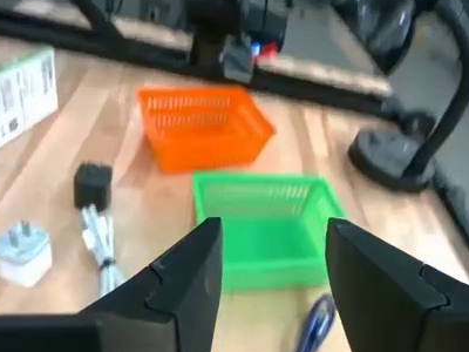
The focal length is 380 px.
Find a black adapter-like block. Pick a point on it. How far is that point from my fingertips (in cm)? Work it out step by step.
Where the fingertips would meet: pixel (282, 237), depth ≈ 10.9 cm
Black adapter-like block: pixel (92, 180), depth ≈ 37.0 cm
Ahead = object depth − fingertip depth = 37.0 − 10.9 = 26.1 cm
Right of the fingertips ≈ -16.0 cm
Down from the fingertips ≈ -1.2 cm
Distance = √(ahead² + right² + down²) = √(26.1² + (-16.0)² + (-1.2)²) = 30.6 cm
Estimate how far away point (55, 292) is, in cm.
31.6
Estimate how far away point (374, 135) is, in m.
0.597
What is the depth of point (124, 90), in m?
0.573
